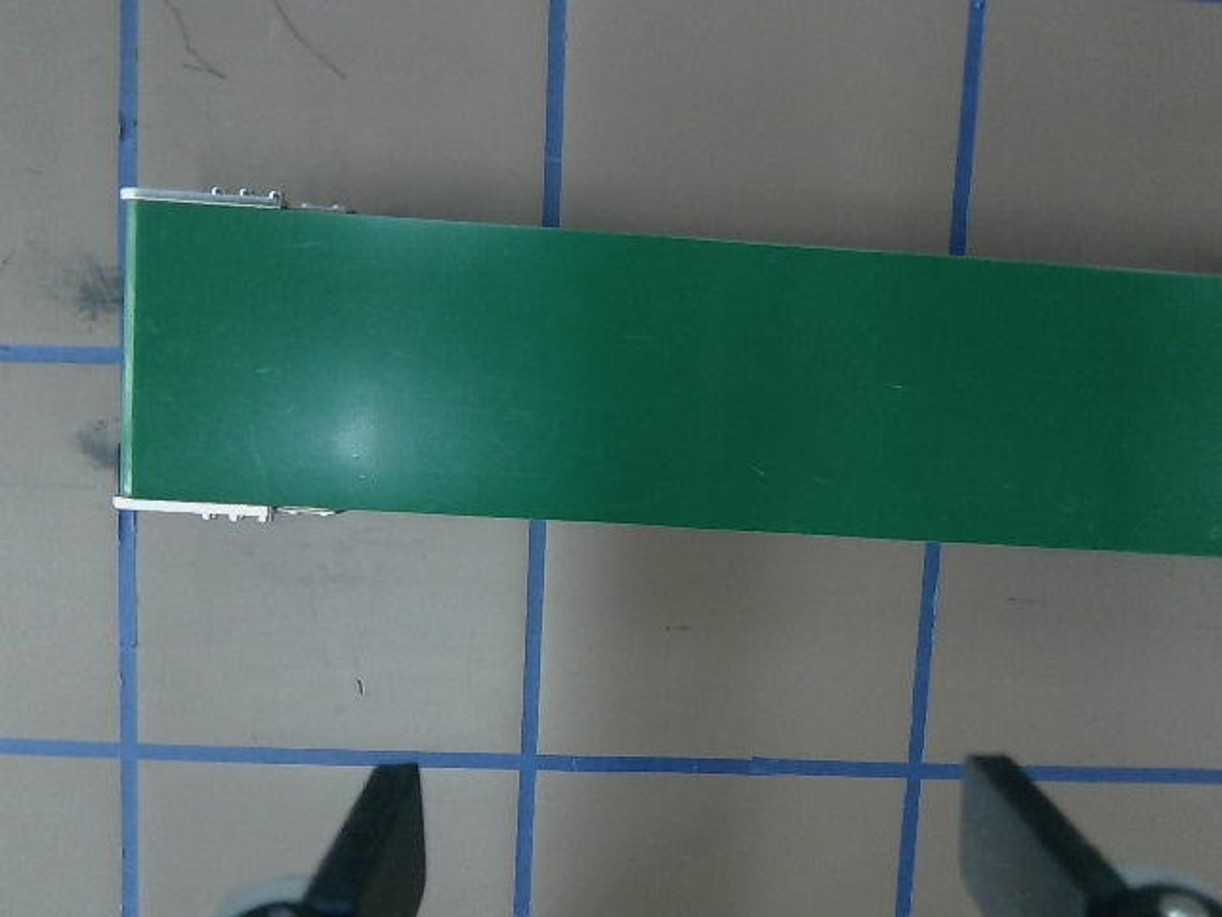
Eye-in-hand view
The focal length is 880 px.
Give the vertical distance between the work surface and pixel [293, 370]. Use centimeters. 7.2 cm.
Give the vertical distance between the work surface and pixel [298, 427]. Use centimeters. 7.2 cm.
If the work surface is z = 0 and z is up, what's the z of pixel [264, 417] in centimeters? 7.2 cm.
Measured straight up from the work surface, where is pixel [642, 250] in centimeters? 7.3 cm.
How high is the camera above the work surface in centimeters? 52.4 cm.
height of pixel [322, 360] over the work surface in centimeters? 7.2 cm.
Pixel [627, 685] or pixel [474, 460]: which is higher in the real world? Pixel [474, 460].
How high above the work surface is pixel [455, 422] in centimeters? 7.2 cm.
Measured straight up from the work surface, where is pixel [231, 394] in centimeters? 7.2 cm.
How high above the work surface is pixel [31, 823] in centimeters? 0.0 cm.
